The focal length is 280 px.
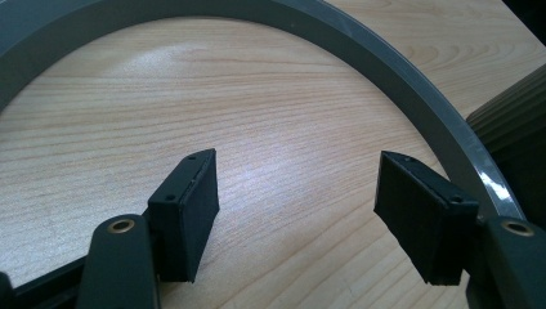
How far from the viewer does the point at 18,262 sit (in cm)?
7.6

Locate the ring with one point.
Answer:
[412,83]

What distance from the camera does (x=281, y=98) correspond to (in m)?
0.148

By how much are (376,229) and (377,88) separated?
0.103 meters

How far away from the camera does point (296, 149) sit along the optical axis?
0.446 feet

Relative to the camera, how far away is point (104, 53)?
11.7cm

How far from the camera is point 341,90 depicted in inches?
6.84

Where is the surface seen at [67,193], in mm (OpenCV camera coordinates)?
(-65, 12, 88)

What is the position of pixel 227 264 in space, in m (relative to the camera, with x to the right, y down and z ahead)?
(-0.016, 0.039, 0.098)

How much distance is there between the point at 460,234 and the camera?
2.53 inches

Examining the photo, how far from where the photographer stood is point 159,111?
0.378 feet

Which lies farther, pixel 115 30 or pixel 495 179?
pixel 495 179

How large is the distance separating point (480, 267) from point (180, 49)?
0.458 feet

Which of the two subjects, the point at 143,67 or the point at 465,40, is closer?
the point at 143,67

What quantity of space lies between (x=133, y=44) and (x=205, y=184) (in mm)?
86

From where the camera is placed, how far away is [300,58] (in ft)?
0.564

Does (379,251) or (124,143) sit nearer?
(124,143)

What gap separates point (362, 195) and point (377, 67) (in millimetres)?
95
